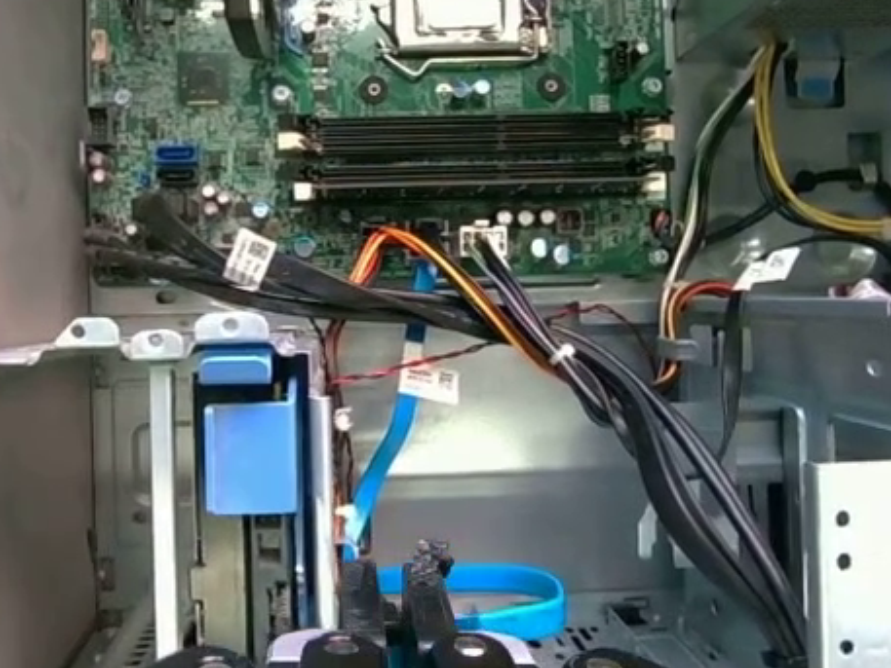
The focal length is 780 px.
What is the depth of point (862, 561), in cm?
17.9
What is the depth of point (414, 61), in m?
0.326
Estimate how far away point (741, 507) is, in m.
0.231
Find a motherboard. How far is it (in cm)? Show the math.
Position in the image: (369, 20)
Opposite edges: (86, 47), (663, 47)
Span in pixels = 663 - 86 = 577 px
Actual span ≈ 24.3 cm
Distance from the camera = focal length * actual span / span in pixels = 780 * 24.3 / 577 = 32.8 cm
